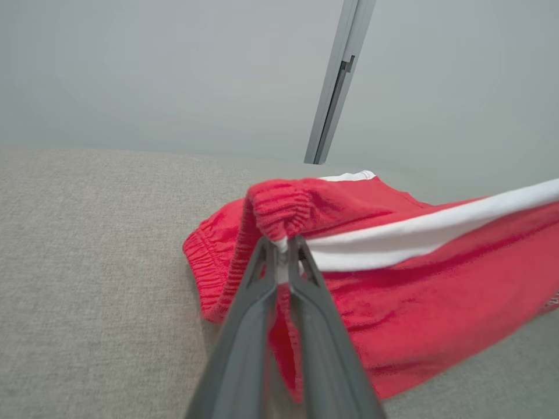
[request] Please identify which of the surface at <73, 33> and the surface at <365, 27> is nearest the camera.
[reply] The surface at <73, 33>.
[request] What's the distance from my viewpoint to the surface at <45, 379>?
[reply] 14.3 cm.
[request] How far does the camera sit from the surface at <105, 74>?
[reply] 49.7 cm.
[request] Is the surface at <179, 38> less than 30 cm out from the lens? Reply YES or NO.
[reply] NO.
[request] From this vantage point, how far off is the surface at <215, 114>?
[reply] 58.9 cm.
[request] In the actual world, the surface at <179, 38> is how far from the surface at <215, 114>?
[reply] 14.8 cm.
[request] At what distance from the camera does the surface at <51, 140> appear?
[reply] 53.8 cm.
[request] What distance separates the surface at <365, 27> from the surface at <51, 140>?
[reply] 65.2 cm.
